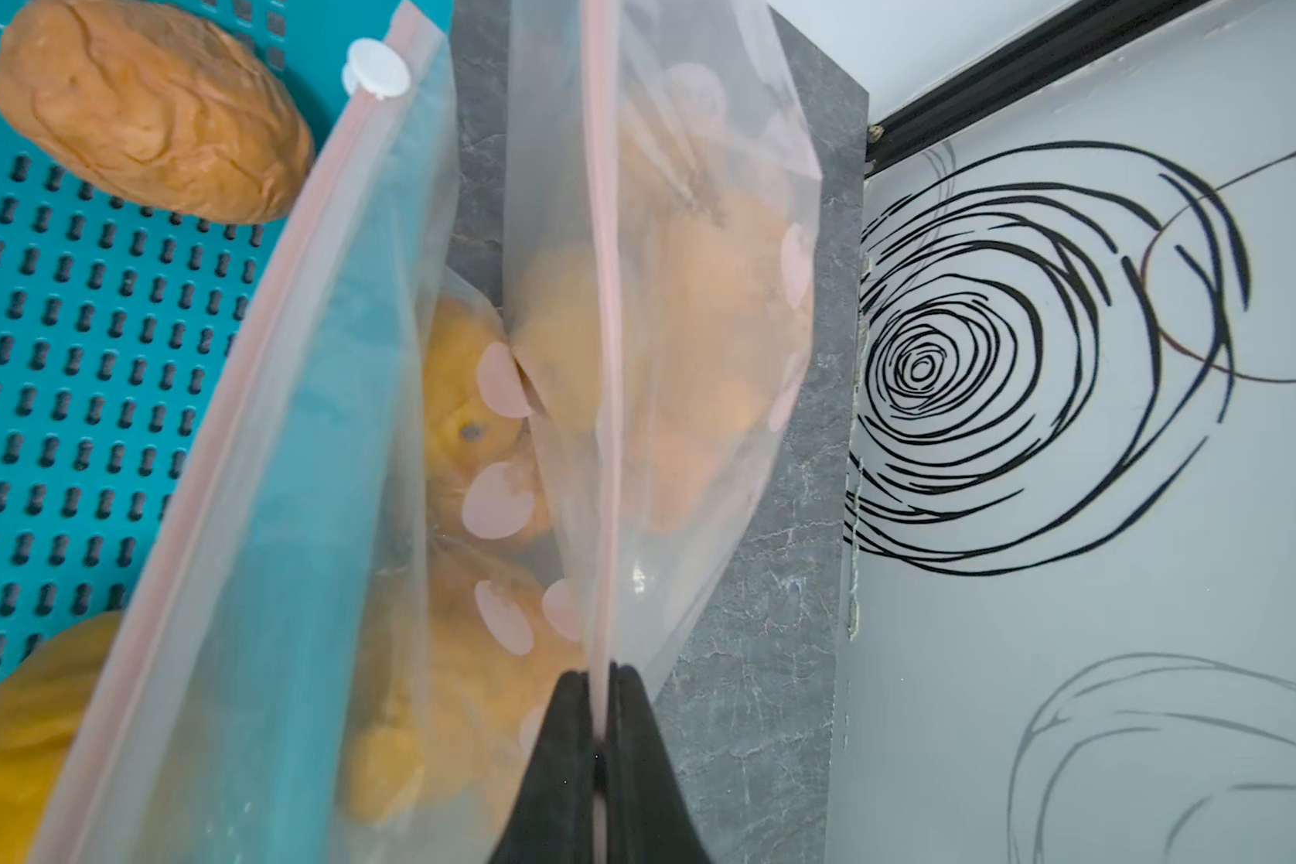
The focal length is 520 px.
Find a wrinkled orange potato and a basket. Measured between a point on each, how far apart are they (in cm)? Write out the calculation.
Wrinkled orange potato: at (123, 82), depth: about 16.4 cm
Basket: at (56, 305), depth: about 18.7 cm
Gap in the image plane: about 7.7 cm
Depth gap = 18.7 - 16.4 = 2.3 cm
Straight-line distance = sqrt(gap in the image plane^2 + depth gap^2) = sqrt(7.7^2 + 2.3^2) = 8.0 cm
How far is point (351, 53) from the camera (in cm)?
13.7
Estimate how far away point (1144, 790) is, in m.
0.27
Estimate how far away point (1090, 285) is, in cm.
35.0
